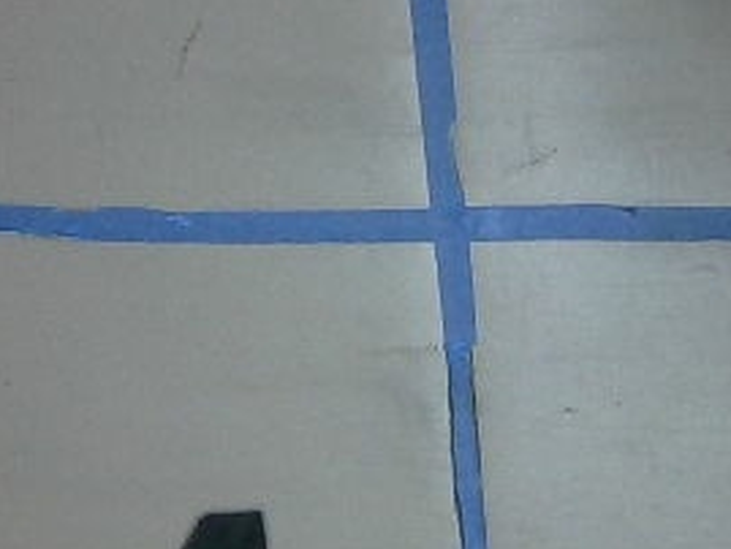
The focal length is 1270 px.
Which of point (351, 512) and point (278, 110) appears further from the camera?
point (351, 512)

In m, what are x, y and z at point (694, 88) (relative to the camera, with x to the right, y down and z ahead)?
(0.084, -0.048, 0.316)

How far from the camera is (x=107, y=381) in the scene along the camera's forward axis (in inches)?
15.97

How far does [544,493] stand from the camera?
375 mm

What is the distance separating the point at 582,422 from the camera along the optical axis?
1.190 ft

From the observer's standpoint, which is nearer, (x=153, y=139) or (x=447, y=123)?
(x=447, y=123)

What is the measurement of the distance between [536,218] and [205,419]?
0.411 feet

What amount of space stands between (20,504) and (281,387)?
0.346 ft

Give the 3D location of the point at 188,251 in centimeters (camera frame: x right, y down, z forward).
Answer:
(-5.0, -0.7, 37.9)

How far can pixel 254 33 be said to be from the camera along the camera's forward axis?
0.347 metres

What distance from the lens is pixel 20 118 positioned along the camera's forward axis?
14.92 inches

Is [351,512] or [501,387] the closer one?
[501,387]

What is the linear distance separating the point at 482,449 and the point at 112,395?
0.381 feet

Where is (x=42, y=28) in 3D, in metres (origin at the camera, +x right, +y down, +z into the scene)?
(-0.088, -0.068, 0.366)

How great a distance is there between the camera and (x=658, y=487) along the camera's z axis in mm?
363

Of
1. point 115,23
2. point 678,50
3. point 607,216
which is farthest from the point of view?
point 115,23

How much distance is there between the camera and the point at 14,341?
1.346 ft

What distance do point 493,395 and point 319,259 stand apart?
0.208 ft

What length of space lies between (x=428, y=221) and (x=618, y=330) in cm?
6.1

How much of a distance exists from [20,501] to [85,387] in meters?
0.053

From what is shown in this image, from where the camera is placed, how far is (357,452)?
389mm

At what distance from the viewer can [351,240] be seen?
0.362 metres

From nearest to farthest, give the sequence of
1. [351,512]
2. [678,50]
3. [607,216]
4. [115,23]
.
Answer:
[678,50] → [607,216] → [115,23] → [351,512]
